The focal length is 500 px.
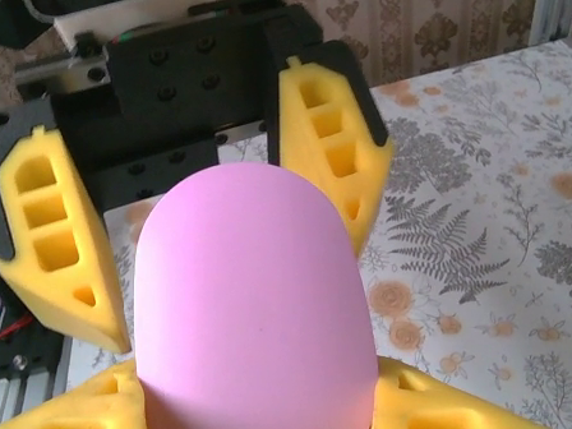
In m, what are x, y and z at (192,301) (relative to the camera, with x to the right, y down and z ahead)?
(-0.016, 0.014, 0.082)

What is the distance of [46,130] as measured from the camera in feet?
0.46

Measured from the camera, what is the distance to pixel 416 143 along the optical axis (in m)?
0.63

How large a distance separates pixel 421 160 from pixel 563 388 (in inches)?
11.58

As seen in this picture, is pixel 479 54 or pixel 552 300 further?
pixel 479 54

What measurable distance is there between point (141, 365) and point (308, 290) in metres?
0.03

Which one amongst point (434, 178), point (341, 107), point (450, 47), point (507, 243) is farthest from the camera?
point (450, 47)

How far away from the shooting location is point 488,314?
455 mm

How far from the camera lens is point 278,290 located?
0.274 ft

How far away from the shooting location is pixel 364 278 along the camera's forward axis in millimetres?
503

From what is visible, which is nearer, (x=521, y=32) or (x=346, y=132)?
(x=346, y=132)

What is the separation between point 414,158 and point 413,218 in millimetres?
100

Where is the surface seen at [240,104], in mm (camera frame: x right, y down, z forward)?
(-17, -42, 186)

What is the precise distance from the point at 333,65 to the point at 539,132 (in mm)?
539

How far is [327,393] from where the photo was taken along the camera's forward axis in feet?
0.26

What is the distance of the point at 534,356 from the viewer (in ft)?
1.39

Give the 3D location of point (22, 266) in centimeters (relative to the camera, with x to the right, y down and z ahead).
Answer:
(-6.8, 1.3, 12.4)

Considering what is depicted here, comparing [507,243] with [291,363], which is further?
[507,243]

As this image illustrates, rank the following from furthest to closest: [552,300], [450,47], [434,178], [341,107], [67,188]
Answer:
1. [450,47]
2. [434,178]
3. [552,300]
4. [341,107]
5. [67,188]

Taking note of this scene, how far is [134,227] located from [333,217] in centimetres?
55.2

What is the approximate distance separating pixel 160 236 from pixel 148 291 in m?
0.01

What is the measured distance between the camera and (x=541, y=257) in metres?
0.49

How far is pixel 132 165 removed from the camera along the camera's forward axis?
0.597 feet
